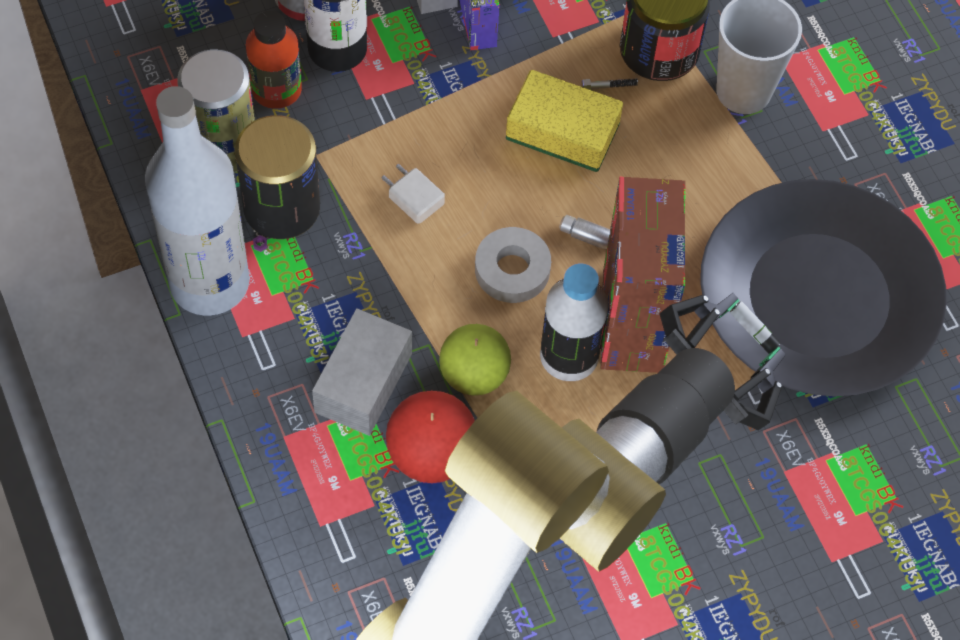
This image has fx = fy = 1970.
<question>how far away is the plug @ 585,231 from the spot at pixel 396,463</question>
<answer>31 centimeters</answer>
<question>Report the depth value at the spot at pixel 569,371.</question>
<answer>181 centimeters</answer>
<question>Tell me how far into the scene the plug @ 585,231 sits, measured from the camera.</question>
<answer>188 centimeters</answer>
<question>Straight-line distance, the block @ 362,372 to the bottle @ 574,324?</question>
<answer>20 centimeters</answer>
